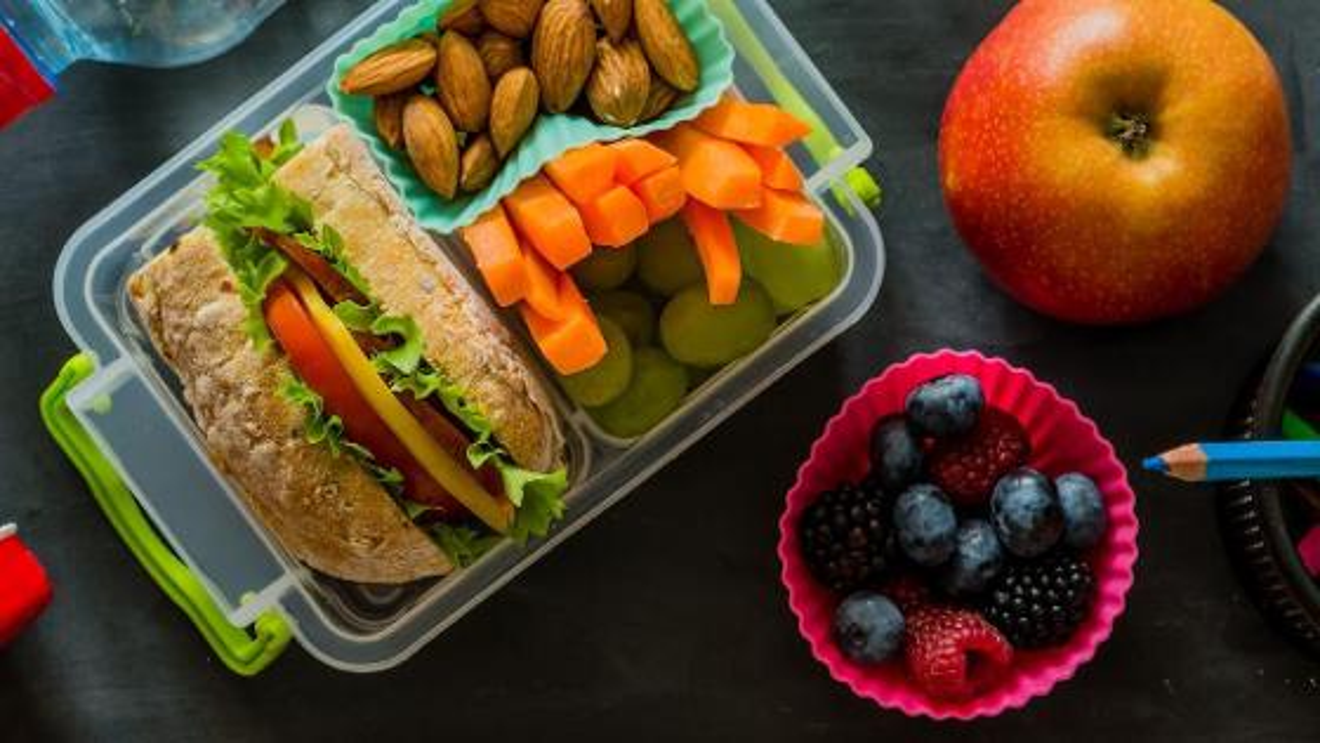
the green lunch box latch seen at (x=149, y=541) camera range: 491 mm
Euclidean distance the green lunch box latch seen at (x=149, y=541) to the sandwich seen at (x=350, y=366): 83 mm
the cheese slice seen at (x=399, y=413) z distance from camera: 437 mm
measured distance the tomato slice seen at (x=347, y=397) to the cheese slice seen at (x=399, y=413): 12 mm
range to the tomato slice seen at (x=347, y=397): 441 mm
